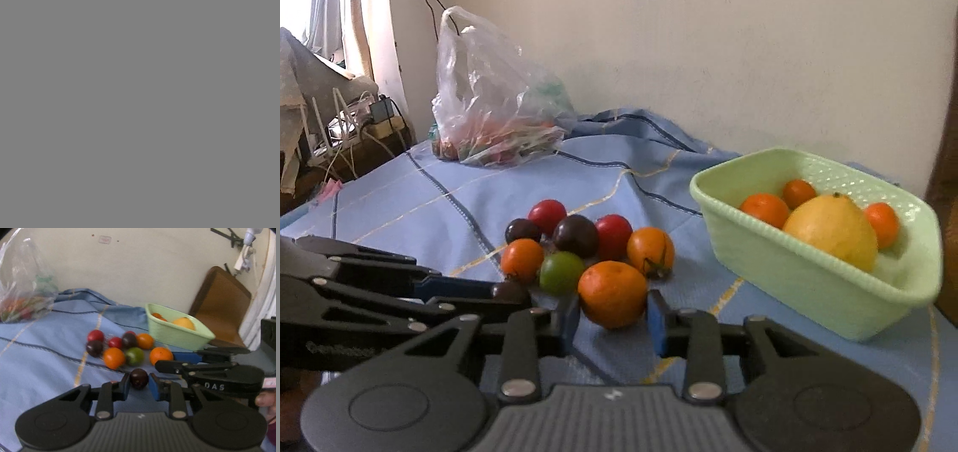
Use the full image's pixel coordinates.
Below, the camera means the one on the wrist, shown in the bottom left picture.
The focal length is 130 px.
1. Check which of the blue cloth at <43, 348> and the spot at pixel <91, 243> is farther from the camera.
spot at pixel <91, 243>
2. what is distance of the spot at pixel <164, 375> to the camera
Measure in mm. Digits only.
199
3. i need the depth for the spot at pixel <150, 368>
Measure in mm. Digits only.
205
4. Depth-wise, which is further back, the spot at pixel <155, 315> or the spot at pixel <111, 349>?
spot at pixel <155, 315>
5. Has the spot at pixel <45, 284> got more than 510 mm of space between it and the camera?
No.
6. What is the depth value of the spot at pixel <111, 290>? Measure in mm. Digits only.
367
